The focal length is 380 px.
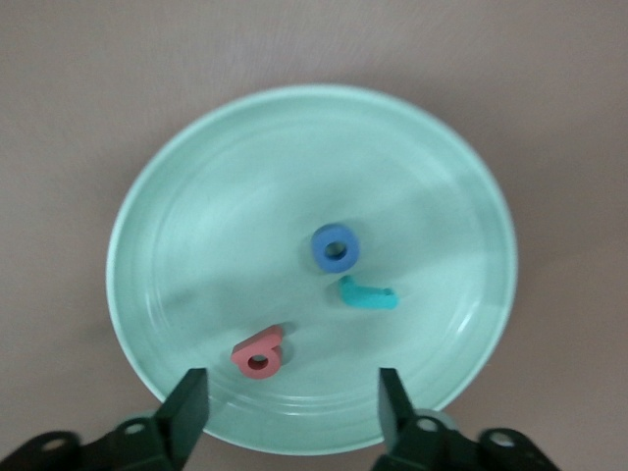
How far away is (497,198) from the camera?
17.6 centimetres

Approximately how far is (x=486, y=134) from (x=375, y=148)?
60mm

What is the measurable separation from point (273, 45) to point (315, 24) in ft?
0.068

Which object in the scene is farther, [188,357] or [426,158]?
[188,357]

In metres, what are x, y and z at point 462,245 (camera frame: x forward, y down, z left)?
(0.195, 0.003, -0.075)

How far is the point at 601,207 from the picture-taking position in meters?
0.207

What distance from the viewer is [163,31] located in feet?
0.535

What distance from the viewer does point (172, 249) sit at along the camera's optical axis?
18.1 centimetres

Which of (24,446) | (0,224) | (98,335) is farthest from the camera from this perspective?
(98,335)

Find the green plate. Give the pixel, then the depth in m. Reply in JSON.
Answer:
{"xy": [196, 178], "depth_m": 0.170}

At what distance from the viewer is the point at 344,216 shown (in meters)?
0.191

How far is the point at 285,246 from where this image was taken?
0.633 ft

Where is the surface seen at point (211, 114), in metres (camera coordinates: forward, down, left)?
(0.153, -0.051, 0.043)

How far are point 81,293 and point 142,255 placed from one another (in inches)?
2.14

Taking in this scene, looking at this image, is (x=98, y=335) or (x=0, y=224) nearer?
(x=0, y=224)

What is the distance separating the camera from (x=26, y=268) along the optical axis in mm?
193

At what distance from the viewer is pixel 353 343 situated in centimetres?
21.5

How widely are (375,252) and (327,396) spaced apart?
0.304 ft
